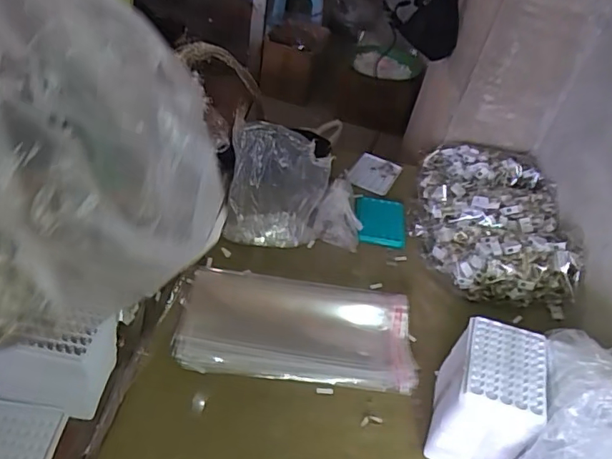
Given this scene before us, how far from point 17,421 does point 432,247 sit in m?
0.689

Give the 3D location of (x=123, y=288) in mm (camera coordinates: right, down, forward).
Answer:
(-123, 40, 345)

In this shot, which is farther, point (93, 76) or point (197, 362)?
point (197, 362)

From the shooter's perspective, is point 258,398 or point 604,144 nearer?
point 258,398

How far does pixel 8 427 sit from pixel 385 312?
21.53 inches

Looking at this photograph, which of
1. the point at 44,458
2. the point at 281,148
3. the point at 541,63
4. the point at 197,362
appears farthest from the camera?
the point at 541,63

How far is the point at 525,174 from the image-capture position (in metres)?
1.037

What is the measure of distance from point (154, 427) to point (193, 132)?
0.471 metres

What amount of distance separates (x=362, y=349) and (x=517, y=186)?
0.502 m

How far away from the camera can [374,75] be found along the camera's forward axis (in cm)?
245.0

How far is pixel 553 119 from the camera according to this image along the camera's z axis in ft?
3.435

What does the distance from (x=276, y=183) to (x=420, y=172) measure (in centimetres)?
35.0

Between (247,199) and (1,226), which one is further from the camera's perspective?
(247,199)

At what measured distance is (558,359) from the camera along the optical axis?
610mm

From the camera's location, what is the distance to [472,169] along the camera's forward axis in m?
1.056

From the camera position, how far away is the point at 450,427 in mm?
605

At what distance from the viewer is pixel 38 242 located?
272 millimetres

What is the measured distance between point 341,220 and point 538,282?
13.21 inches

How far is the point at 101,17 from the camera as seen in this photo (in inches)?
11.48

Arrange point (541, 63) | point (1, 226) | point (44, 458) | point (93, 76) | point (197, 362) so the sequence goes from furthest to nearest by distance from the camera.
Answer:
point (541, 63) → point (197, 362) → point (44, 458) → point (93, 76) → point (1, 226)

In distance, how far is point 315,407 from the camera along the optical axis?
2.274 ft

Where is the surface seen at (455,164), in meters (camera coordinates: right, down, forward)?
(0.307, -0.131, 1.076)

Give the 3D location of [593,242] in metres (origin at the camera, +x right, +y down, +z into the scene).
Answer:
(0.462, 0.021, 0.842)
